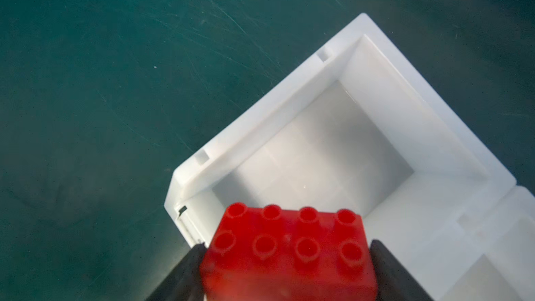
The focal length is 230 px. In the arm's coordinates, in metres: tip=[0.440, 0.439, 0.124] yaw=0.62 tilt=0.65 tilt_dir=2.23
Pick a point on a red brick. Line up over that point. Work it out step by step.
Red brick: pixel (287, 274)
Spot straight below the gripper: (280, 264)
Offset right in the image ~ 0.002 m
Offset up in the image ~ 0.002 m
Image right, in the arm's axes = (cos(yaw), sin(yaw)) = (cos(0.62), sin(0.62)) = (0.814, 0.581)
Image up, in the arm's axes = (-sin(yaw), cos(yaw)) = (-0.581, 0.814)
Move = offset right * image right + offset up * image up = 0.002 * (0.814, 0.581) + 0.002 * (-0.581, 0.814) = (0.000, 0.003) m
Goal = tip + move = (0.440, 0.439) + (0.000, 0.003) = (0.440, 0.442) m
Distance to move = sqrt(0.000**2 + 0.003**2) = 0.003 m
Already lined up (within 0.02 m)? 0.003 < 0.02, so yes
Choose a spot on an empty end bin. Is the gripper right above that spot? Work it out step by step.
Empty end bin: pixel (273, 106)
Spot straight below the gripper: (280, 264)
Offset right in the image ~ -0.006 m
Offset up in the image ~ 0.072 m
Image right, in the arm's axes = (cos(yaw), sin(yaw)) = (cos(0.62), sin(0.62)) = (0.814, 0.581)
Image up, in the arm's axes = (-sin(yaw), cos(yaw)) = (-0.581, 0.814)
Move = offset right * image right + offset up * image up = -0.006 * (0.814, 0.581) + 0.072 * (-0.581, 0.814) = (-0.047, 0.055) m
Goal = tip + move = (0.440, 0.439) + (-0.047, 0.055) = (0.393, 0.494) m
Distance to move = sqrt((-0.047)**2 + 0.055**2) = 0.072 m
Lined up (within 0.02 m)? 0.072 >= 0.02, so no
